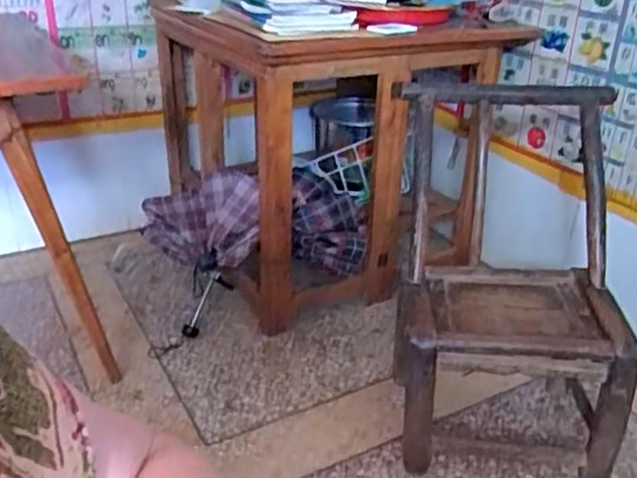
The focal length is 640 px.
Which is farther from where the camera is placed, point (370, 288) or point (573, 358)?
point (370, 288)

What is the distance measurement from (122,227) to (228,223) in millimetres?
658

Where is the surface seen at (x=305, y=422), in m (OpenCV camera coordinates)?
(-0.026, 0.370, 1.286)

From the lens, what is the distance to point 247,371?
1.415 m

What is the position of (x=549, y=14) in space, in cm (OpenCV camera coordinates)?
(49.9, -48.6, 138.0)

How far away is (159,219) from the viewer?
151.2 cm

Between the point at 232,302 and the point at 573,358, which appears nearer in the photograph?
the point at 573,358

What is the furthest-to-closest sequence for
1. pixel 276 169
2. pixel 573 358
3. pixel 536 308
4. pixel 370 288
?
1. pixel 370 288
2. pixel 276 169
3. pixel 536 308
4. pixel 573 358

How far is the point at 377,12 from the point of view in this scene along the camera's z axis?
52.78 inches

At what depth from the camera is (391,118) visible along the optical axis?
4.525ft

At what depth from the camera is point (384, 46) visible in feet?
4.322

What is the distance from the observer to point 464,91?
123.2 cm

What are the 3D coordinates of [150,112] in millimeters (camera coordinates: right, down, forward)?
(-483, -365, 1877)

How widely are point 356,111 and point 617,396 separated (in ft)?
3.759

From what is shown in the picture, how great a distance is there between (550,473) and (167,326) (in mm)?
898

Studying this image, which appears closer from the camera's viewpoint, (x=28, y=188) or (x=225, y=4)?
(x=28, y=188)

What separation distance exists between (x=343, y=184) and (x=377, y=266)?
30.8 centimetres

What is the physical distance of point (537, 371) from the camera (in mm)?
1043

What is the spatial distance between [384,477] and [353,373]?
304mm

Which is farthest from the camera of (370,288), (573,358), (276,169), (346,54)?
(370,288)

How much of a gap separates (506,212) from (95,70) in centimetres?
118.8

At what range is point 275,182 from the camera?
1.422 metres

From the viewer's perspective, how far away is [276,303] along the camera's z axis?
155.1cm
